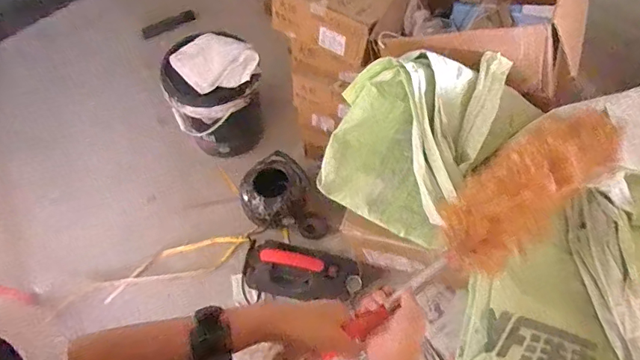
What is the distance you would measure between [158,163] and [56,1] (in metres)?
1.013

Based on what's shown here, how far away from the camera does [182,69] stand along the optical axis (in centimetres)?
138.1

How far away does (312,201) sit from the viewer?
1.432m

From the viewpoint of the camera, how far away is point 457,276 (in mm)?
1201

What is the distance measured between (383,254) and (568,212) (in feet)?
1.674

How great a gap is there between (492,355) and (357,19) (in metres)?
0.805

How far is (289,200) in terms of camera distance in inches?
56.36

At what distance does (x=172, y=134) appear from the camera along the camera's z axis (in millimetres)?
1772

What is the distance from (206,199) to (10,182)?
75.7 cm

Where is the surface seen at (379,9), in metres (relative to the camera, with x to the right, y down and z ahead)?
(0.150, -0.428, 1.063)

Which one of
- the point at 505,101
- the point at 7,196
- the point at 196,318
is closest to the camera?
the point at 196,318

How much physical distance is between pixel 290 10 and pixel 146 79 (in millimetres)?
960

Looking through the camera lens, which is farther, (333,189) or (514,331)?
(333,189)

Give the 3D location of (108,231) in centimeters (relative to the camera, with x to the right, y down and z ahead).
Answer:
(-77.4, 18.4, 168.2)

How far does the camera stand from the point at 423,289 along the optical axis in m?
1.232

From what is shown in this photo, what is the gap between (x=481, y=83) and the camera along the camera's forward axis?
886 mm

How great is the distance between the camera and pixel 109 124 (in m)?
1.861

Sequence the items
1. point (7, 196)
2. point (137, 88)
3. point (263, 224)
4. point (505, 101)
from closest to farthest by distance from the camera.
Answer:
point (505, 101)
point (263, 224)
point (7, 196)
point (137, 88)

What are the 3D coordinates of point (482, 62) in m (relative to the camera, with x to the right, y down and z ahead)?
(0.351, -0.253, 0.907)

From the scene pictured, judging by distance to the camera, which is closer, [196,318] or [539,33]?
[196,318]

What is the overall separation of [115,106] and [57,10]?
2.002ft

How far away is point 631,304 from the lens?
0.755 metres

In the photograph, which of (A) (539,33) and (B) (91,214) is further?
(B) (91,214)
